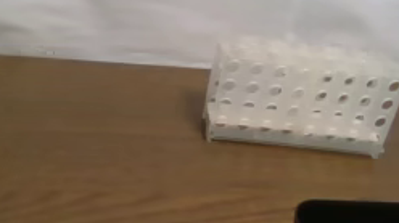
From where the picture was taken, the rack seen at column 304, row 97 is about 0.489 m away.
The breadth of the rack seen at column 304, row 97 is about 0.098 m.
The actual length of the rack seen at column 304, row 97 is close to 0.185 m.
